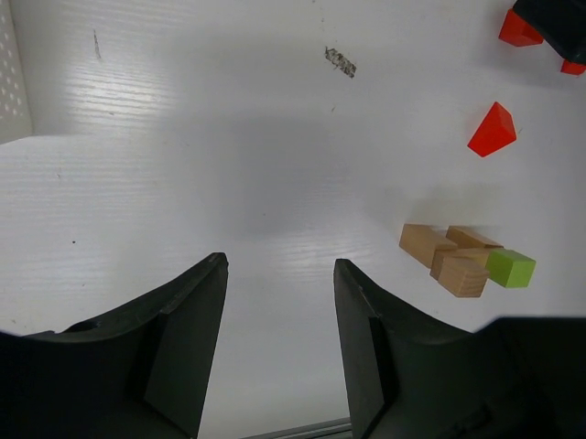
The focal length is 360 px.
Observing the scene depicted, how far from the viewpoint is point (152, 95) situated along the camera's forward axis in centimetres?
25.4

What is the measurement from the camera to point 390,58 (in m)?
0.294

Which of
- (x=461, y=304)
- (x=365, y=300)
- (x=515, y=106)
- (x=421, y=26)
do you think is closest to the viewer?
(x=365, y=300)

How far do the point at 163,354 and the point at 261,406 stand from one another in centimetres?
34.4

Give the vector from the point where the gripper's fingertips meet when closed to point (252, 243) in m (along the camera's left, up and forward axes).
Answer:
(0.030, -0.002, 0.165)

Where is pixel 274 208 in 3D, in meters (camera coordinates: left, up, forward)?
(0.016, 0.012, 0.310)

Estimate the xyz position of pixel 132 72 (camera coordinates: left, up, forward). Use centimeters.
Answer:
(11.1, 10.4, 24.6)

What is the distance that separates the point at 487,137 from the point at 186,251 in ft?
0.954

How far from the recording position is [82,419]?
5.7 centimetres

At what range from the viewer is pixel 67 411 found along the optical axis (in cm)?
5.3

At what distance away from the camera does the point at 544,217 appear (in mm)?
406

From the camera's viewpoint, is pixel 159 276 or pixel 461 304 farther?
pixel 461 304

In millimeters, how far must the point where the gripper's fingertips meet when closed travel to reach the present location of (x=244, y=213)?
160

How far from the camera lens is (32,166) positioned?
0.812 feet

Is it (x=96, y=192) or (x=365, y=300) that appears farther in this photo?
(x=96, y=192)

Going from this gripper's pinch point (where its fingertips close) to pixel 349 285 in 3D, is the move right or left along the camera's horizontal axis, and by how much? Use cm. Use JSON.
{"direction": "right", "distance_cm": 2.3}

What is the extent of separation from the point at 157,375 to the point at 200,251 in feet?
0.759

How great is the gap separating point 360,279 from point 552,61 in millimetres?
362

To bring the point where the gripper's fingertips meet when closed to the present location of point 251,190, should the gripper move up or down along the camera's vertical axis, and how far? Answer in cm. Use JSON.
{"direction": "up", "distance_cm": 4.3}

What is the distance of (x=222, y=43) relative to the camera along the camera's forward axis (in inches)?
10.06

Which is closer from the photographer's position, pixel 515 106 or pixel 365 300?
pixel 365 300

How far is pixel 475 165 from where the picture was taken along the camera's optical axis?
0.354m

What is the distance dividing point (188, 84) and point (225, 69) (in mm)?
30

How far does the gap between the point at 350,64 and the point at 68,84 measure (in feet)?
0.672

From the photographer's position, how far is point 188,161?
0.906 ft

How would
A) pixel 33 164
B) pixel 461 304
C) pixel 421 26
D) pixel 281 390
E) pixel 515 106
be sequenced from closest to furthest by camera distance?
pixel 33 164, pixel 421 26, pixel 515 106, pixel 281 390, pixel 461 304

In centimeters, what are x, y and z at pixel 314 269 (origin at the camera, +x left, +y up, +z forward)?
(-2.0, -4.4, 34.2)
